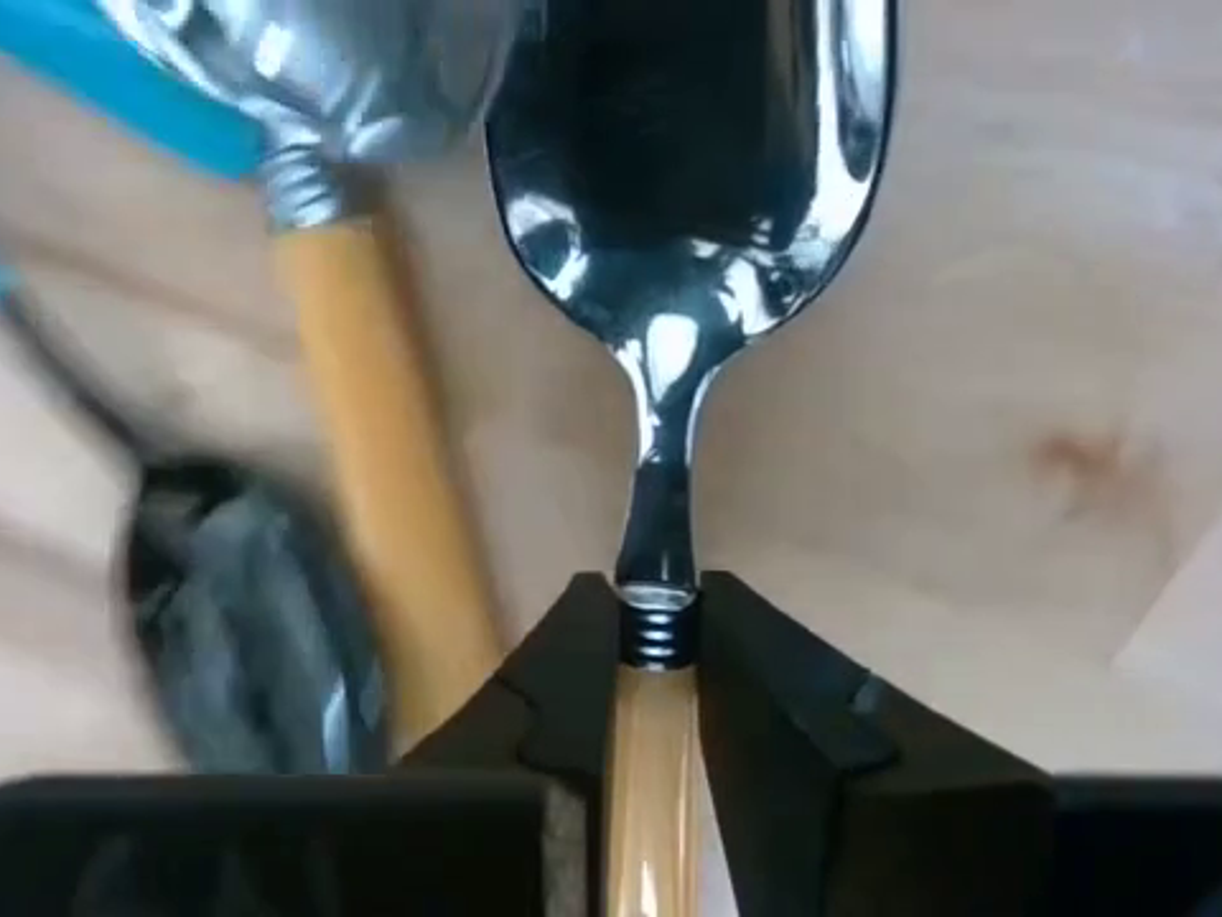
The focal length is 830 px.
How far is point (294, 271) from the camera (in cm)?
10.7
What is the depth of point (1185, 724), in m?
0.12
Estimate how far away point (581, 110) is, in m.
0.10
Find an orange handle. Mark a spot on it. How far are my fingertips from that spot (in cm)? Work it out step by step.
Where the fingertips would meet: pixel (648, 606), depth ≈ 10.9 cm
Orange handle: pixel (408, 533), depth ≈ 11.8 cm
Forward = object depth - fingertip depth = 11.8 - 10.9 = 0.9 cm
Right of the fingertips ≈ -3.3 cm
Down from the fingertips ≈ -0.9 cm
Distance = √(forward² + right² + down²) = √(0.9² + (-3.3)² + (-0.9)²) = 3.5 cm
